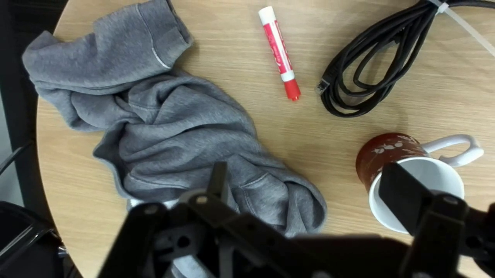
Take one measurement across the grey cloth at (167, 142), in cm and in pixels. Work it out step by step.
Actual span ≈ 18.2 cm
Edges: (115, 183), (227, 95)
Apparent span = √((227 − 115)² + (183 − 95)²) = 142 px
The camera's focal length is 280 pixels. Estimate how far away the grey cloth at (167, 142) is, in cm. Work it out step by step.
Depth = focal length × actual span / apparent span = 280 × 18.2 / 142 = 35.9 cm
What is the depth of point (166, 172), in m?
0.36
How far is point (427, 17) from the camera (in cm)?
29.3
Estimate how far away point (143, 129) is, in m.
0.36
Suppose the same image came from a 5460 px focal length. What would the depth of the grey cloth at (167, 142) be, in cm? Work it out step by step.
Depth = focal length × actual span / apparent span = 5460 × 18.2 / 142 = 699.8 cm
